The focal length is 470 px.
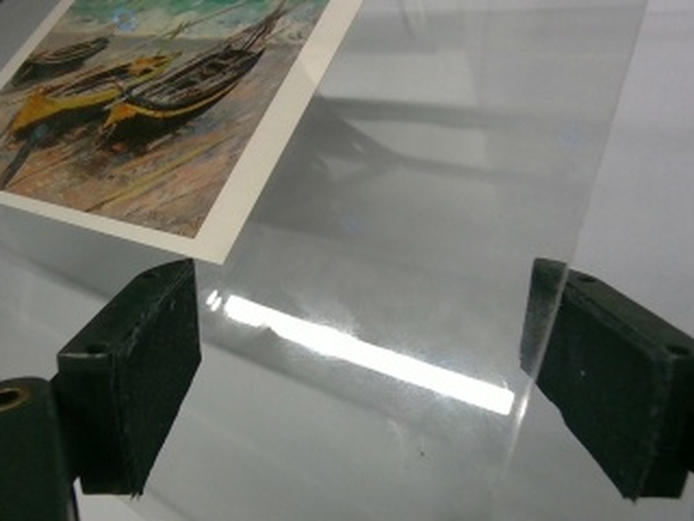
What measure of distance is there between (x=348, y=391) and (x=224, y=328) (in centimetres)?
5.8

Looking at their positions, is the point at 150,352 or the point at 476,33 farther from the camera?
the point at 476,33

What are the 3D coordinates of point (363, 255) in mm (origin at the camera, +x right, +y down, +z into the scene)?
(6, -2, 182)

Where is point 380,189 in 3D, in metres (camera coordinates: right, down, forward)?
(0.014, -0.029, 0.195)

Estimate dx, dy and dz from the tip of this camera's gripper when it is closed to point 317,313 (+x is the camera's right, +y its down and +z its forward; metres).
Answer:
(-0.014, 0.013, 0.062)

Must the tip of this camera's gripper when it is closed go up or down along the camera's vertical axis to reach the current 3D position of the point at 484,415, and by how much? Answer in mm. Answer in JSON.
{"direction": "down", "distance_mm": 39}

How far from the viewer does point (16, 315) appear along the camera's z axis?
22.5 centimetres

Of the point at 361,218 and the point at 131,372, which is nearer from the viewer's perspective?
the point at 131,372

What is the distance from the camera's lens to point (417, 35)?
0.239m

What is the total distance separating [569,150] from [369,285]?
0.293ft

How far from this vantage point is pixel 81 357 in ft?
0.211

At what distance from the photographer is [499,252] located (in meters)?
0.166

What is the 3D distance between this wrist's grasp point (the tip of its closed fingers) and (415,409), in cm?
5.6

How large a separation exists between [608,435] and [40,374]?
21.8 cm

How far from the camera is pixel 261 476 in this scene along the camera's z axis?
0.151 metres

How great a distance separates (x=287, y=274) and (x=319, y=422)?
0.196 ft

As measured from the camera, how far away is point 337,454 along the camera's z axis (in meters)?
0.148

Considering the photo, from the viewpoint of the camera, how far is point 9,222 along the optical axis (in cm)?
26.7

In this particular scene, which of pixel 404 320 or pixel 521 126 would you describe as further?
pixel 521 126

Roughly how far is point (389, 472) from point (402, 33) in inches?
8.16

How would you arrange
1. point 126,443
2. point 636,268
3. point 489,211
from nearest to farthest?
point 126,443
point 636,268
point 489,211

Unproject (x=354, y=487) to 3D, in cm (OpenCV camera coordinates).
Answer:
(0.2, 6.8, 14.2)

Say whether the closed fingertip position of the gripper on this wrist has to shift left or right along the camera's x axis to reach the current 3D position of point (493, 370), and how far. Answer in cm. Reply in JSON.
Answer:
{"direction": "right", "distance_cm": 4.2}

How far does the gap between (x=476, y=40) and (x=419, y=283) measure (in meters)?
0.129

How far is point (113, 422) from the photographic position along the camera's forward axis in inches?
2.63

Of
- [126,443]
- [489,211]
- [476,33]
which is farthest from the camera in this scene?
[476,33]

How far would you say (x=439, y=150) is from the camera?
0.646ft
